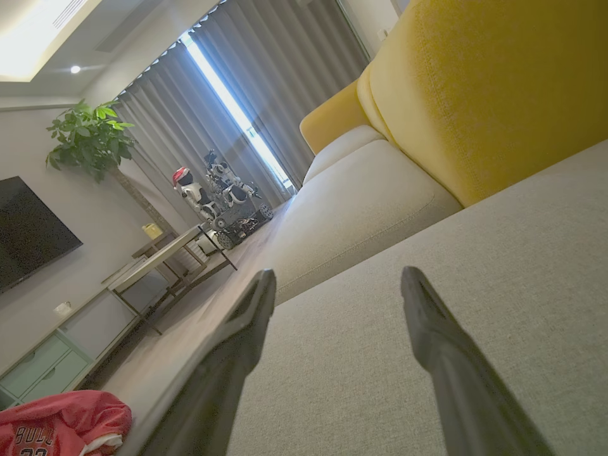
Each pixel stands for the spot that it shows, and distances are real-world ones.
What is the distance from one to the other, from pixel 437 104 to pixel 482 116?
7.7 cm

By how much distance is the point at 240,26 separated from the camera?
3.57 meters

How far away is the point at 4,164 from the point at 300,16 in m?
3.08

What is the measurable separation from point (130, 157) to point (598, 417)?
388.1cm

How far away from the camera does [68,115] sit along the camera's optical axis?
11.038 ft

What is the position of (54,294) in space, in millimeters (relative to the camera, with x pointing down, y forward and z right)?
(529, 2549, -1955)

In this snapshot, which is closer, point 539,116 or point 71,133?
point 539,116

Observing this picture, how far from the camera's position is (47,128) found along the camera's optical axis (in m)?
3.42

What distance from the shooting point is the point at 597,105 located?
469 millimetres

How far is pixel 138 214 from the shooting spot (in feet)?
12.38

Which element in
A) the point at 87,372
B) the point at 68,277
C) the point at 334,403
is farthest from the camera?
the point at 68,277

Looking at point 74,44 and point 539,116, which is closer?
point 539,116

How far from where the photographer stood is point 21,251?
245.0 cm

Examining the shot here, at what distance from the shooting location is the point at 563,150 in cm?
49.8

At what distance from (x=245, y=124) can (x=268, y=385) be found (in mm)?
3901

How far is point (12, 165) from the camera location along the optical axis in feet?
9.38

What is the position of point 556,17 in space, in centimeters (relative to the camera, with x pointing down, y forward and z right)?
(-31.5, 43.6, 37.3)

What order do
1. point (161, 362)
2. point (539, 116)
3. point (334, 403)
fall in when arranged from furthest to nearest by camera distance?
point (161, 362) > point (539, 116) > point (334, 403)

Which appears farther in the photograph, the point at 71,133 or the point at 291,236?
the point at 71,133

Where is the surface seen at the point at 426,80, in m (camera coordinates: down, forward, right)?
(-0.249, 0.524, 0.206)

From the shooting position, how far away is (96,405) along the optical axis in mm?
478

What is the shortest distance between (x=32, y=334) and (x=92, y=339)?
16.70 inches

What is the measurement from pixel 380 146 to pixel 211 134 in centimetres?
311.5
